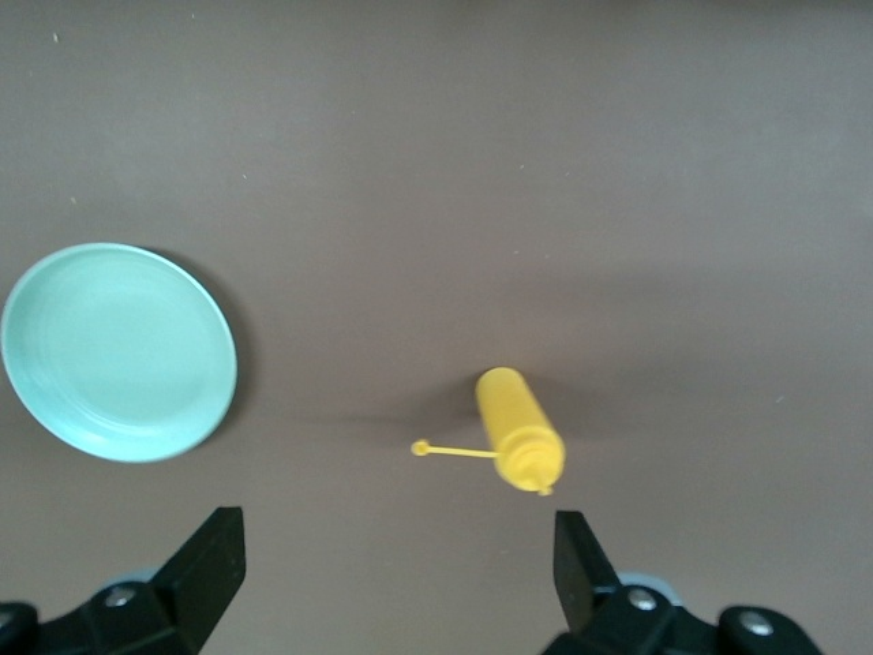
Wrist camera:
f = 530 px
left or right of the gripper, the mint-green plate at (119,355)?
Pretty sure it's left.
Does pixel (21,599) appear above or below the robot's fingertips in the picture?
In the picture, pixel (21,599) is below the robot's fingertips.
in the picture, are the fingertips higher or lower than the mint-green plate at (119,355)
In the picture, the fingertips appear lower than the mint-green plate at (119,355).
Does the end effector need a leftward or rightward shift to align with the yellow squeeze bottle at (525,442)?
The yellow squeeze bottle at (525,442)? right.
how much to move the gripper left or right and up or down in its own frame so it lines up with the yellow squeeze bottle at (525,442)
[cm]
Shift 7.2 centimetres right and 4.1 centimetres down.
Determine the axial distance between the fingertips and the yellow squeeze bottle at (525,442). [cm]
Roughly 19.6 centimetres.
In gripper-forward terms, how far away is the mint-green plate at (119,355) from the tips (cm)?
Around 32.0 centimetres forward.
